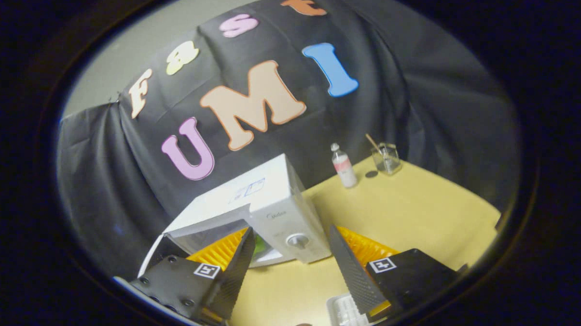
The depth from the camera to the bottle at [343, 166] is 20.7 in.
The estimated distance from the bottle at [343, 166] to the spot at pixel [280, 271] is 17.2 in.
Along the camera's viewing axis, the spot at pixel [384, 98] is 22.5 in out.
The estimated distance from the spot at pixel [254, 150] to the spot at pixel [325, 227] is 17.2 in.
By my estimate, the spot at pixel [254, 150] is 25.0 in from the camera.
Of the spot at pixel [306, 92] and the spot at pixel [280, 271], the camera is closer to the spot at pixel [280, 271].
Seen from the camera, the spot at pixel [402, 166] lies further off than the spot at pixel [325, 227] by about 3.2 in.
